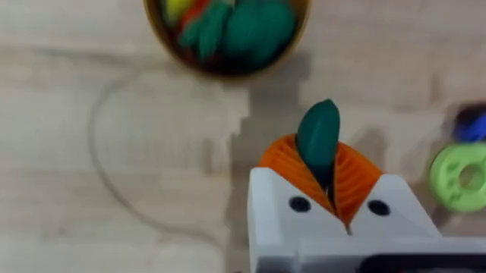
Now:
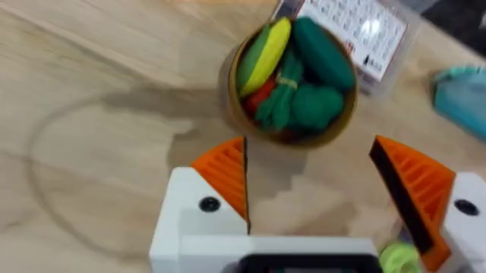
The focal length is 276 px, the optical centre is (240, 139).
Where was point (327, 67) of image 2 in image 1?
out of view
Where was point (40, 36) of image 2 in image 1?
[10, 65]
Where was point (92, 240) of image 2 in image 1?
[126, 228]
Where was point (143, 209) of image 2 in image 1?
[159, 190]
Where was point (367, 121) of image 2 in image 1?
[369, 22]
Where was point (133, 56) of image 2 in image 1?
[94, 51]
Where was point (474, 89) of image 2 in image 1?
out of view
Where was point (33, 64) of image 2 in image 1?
[15, 93]
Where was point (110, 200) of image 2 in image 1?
[127, 190]
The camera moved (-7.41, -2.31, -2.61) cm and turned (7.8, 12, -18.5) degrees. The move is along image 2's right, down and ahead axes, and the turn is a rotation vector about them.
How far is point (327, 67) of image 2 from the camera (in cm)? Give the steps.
Same point in image 1: out of view, so can't triangulate
Depth ≈ 28.1 cm
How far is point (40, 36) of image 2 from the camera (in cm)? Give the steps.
Same point in image 1: (10, 65)
Lens distortion: small
With the camera's turn undone = (10, 65) rotated by (-7.8, -12, 18.5) degrees = (-54, 3)
Shift in x = -54 − 40 = -94 px
Pixels from centre = -54 − 240 = -294 px
Depth = (focal length × move right − pixels from centre × move ahead) ÷ shift = (276 × (-7.41) − (-294) × (-2.61)) ÷ (-94) = (-2045.16 − 767.34) ÷ (-94) = -2812.5 ÷ (-94) = 29.9 cm
